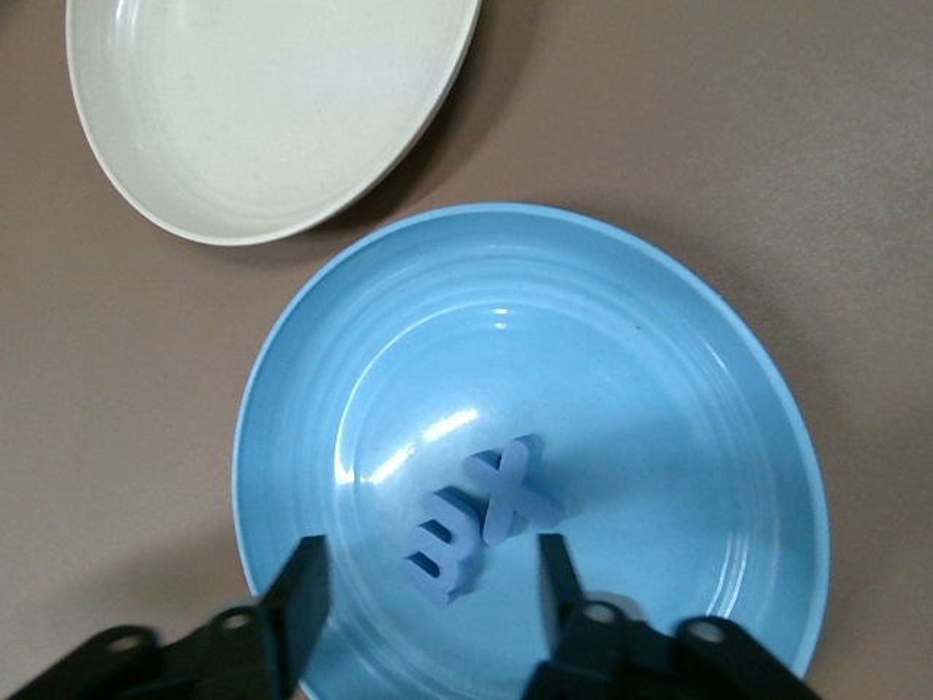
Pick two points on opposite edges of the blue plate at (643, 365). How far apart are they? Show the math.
Physical size ≈ 18.9 cm
Opposite edges: (233, 473), (804, 427)
Size in pixels = √((804 − 233)² + (473 − 427)²) = 573 px
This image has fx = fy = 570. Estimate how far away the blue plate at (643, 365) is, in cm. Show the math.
Depth = focal length × physical size / size in pixels = 570 × 18.9 / 573 = 18.8 cm
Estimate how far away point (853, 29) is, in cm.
16.0
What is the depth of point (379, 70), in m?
0.210
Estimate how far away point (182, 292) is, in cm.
25.7
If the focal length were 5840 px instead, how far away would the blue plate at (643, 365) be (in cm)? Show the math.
Depth = focal length × physical size / size in pixels = 5840 × 18.9 / 573 = 192.6 cm
